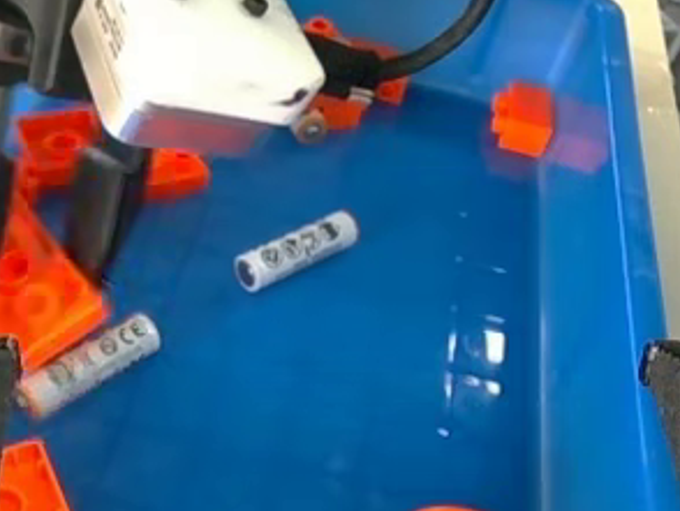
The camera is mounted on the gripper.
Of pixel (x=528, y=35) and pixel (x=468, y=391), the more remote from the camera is pixel (x=528, y=35).
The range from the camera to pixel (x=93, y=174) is 269 mm.
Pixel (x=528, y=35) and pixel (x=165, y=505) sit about 253 mm from each other.
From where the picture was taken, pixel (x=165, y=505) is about 242 mm away.
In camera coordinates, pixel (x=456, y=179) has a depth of 366 mm.
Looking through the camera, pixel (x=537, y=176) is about 376 mm away.
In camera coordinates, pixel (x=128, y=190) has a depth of 274 mm.
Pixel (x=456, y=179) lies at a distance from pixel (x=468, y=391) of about 104 mm.
